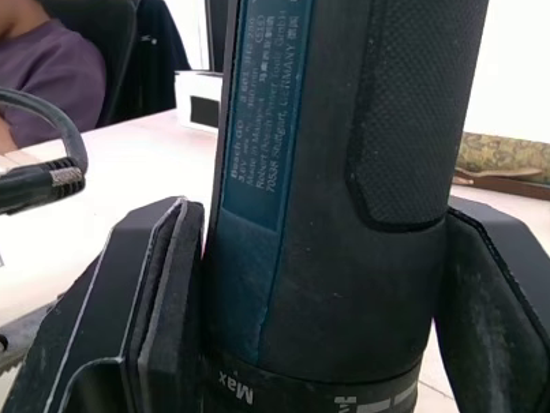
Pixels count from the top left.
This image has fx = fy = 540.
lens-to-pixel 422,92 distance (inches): 2.6
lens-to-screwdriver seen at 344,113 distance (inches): 2.6
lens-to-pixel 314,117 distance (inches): 2.6
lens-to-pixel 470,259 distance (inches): 3.0
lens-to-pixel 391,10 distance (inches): 2.5
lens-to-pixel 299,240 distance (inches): 2.8
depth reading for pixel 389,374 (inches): 3.1
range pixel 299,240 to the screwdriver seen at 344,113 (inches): 0.7
